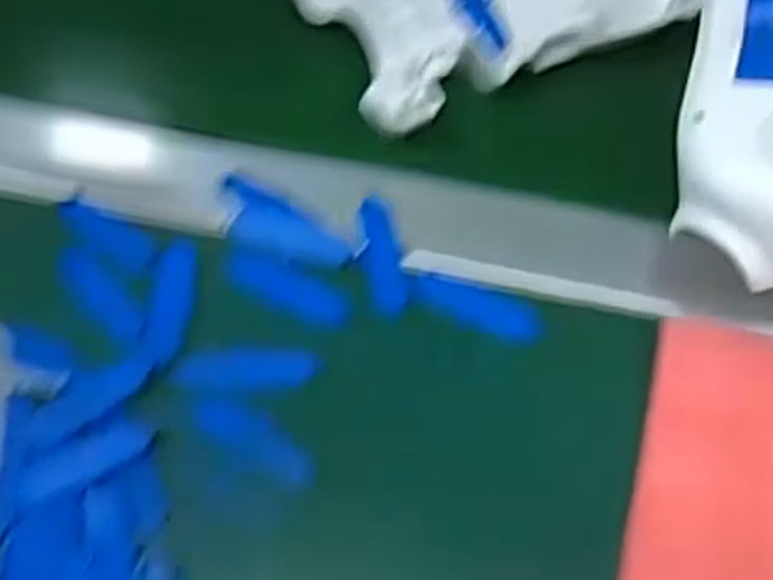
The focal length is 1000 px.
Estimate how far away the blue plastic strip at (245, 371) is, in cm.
40.7
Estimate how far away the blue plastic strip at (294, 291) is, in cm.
41.9
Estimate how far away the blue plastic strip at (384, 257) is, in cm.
42.4
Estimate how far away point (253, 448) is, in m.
0.39
